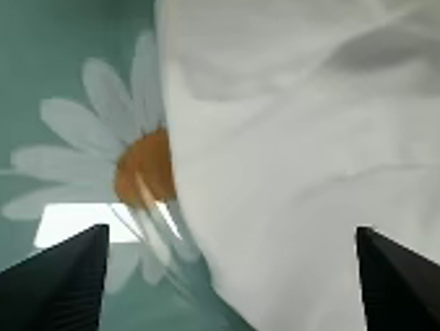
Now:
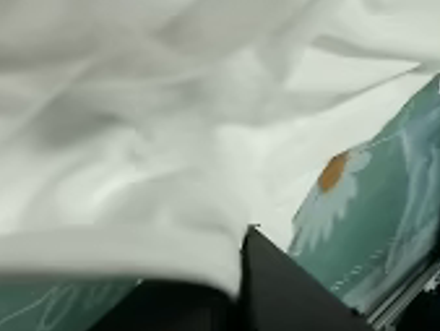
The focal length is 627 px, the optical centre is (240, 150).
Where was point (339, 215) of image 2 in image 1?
out of view
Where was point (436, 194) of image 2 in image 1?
out of view
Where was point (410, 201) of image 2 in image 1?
out of view
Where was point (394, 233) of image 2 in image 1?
out of view
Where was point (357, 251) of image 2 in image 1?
out of view
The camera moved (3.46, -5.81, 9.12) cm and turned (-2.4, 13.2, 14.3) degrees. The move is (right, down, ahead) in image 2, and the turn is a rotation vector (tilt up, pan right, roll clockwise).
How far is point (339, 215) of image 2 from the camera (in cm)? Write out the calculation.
Match in image 1: out of view, so can't triangulate
Depth: about 44.2 cm
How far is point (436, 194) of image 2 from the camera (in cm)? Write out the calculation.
Match in image 1: out of view, so can't triangulate
Depth: about 67.4 cm
